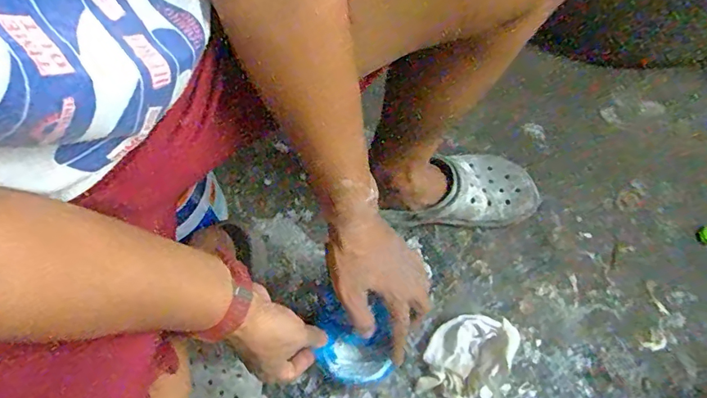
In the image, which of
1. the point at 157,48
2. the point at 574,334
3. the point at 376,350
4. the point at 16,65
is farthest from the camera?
the point at 574,334

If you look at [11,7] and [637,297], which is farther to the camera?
[637,297]

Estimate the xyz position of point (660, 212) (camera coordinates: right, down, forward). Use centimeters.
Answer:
(49.3, 2.1, 78.8)

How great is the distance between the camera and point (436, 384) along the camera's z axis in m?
0.657

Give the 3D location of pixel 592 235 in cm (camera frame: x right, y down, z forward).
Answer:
(37.5, 5.7, 76.8)

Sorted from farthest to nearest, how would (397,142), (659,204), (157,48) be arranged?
(659,204)
(397,142)
(157,48)

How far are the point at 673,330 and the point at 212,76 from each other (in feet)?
2.396

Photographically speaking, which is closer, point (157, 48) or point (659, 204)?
point (157, 48)

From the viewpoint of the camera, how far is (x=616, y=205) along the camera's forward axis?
79.0 centimetres

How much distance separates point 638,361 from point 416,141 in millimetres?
461

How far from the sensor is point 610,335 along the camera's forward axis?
28.12 inches

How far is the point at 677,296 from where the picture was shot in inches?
28.86

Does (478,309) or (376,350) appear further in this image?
(478,309)

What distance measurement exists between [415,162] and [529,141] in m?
0.289

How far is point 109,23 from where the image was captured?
0.925ft

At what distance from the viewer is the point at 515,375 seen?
0.683m

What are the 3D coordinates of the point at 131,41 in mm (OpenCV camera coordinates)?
(-137, -97, 292)

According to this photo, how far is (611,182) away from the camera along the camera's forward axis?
31.81 inches

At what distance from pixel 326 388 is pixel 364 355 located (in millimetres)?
158

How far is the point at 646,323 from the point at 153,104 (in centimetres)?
74.3

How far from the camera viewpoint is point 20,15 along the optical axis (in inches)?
9.06

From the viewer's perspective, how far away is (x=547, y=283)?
2.408ft

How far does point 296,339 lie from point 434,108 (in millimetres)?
315
